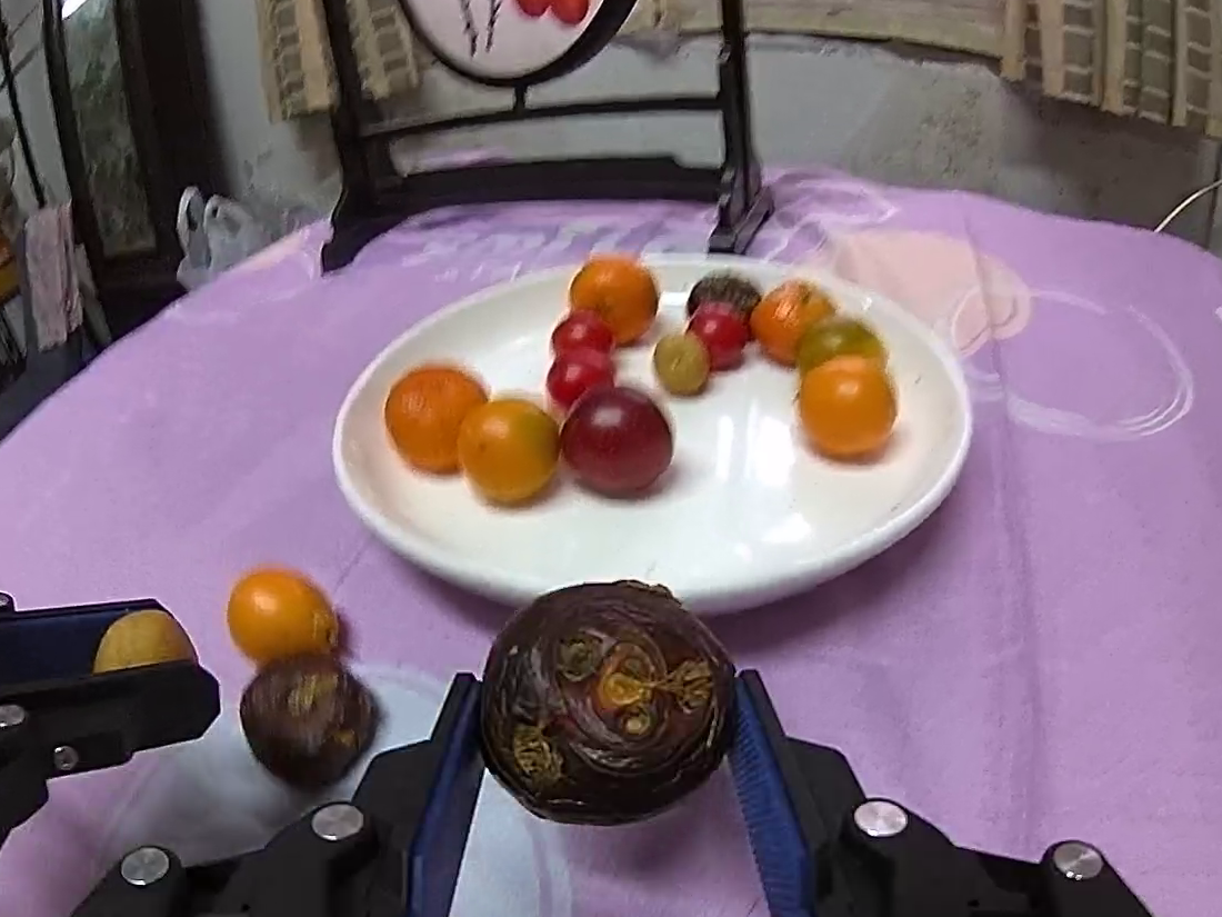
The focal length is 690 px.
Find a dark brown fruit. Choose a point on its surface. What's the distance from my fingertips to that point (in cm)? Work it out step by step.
Where the fingertips would meet: at (618, 708), depth ≈ 12.9 cm
Dark brown fruit: at (606, 697), depth ≈ 10.5 cm
Ahead = object depth − fingertip depth = 10.5 − 12.9 = -2.4 cm
Right of the fingertips ≈ -0.2 cm
Down from the fingertips ≈ -0.9 cm
Distance = √(ahead² + right² + down²) = √((-2.4)² + (-0.2)² + (-0.9)²) = 2.6 cm
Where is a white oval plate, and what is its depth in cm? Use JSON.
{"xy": [747, 521], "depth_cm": 23.2}
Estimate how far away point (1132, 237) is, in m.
0.392
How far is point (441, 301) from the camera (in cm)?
40.5
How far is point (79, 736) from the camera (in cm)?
9.0
